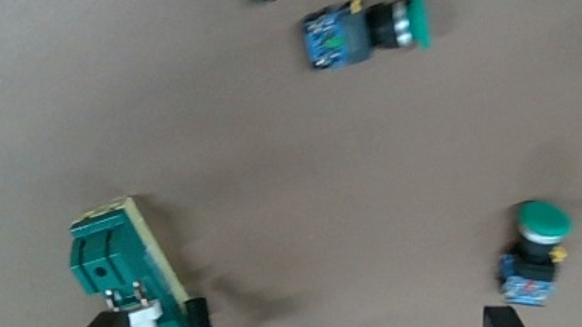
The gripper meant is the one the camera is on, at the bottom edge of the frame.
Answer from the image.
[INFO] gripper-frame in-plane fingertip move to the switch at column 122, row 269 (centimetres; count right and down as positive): (-14.7, 9.0)
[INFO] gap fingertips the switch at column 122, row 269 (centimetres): 30.6
